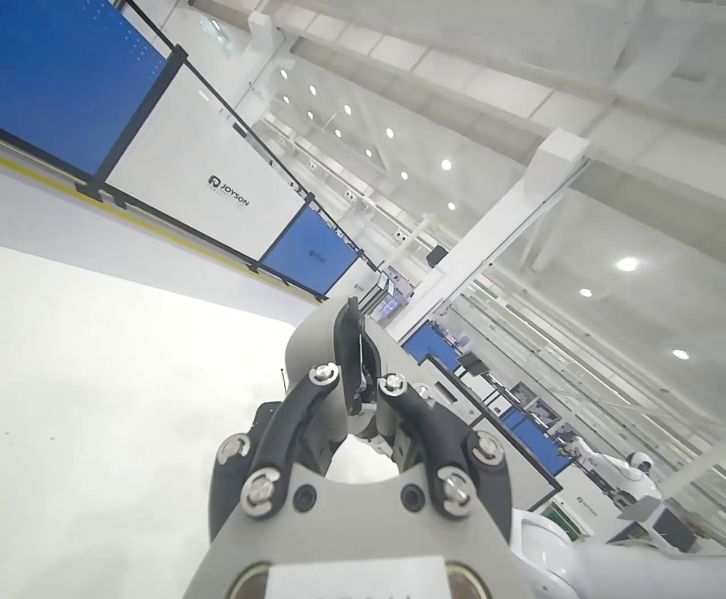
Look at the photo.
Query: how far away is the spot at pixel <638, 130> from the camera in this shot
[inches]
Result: Around 108.9 inches
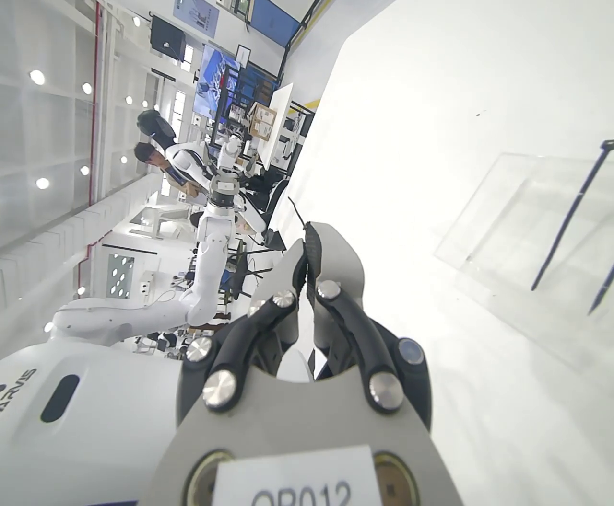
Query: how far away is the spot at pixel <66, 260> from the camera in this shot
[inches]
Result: Around 157.3 inches
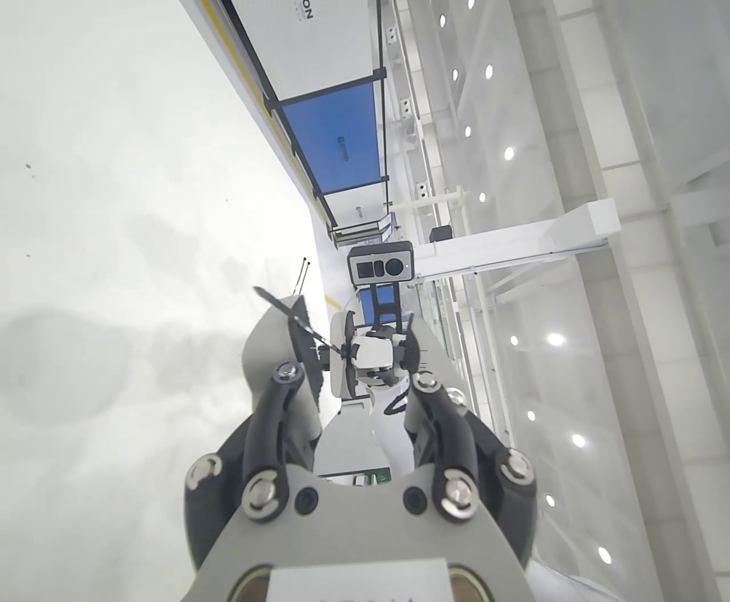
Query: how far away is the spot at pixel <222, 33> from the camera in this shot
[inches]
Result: Around 60.3 inches
